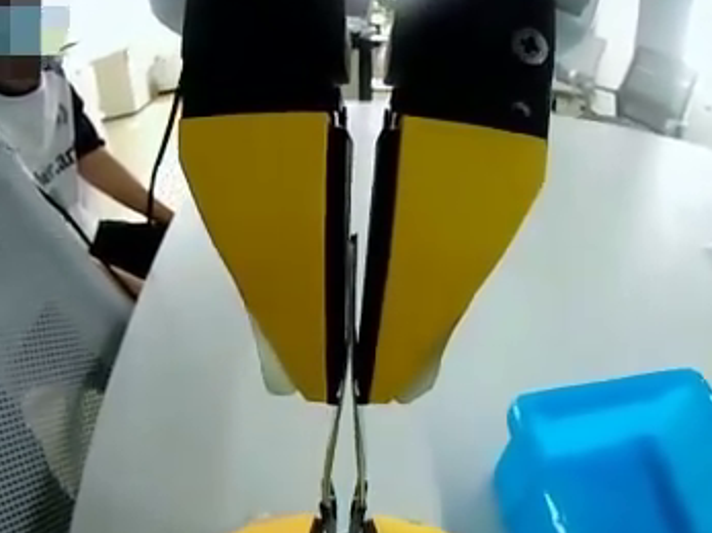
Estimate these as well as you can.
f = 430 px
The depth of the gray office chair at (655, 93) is 170.8 centimetres.
